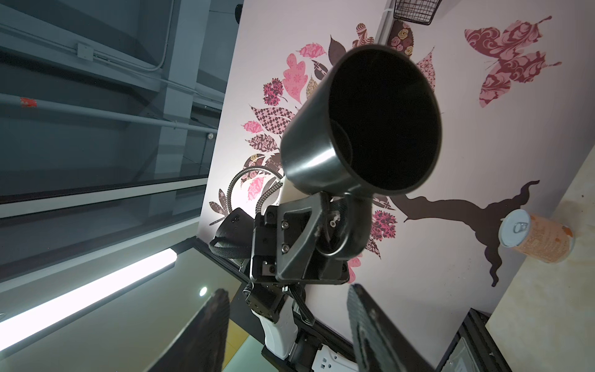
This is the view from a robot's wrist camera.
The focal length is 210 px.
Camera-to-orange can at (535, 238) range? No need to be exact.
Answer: about 37 cm
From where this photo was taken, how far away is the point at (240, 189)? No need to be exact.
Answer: about 80 cm
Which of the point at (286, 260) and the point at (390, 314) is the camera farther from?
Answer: the point at (390, 314)
